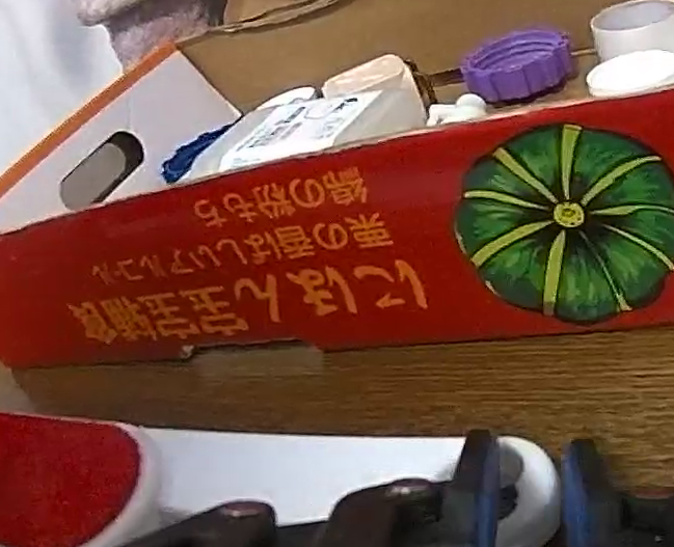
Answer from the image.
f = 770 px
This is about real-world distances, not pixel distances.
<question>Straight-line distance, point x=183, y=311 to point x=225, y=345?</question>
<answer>2.4 cm</answer>
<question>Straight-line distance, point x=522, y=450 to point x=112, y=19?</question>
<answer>61.9 cm</answer>
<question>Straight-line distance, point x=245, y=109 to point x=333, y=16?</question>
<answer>9.5 cm</answer>
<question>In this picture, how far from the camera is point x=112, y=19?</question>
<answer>65.3 cm</answer>
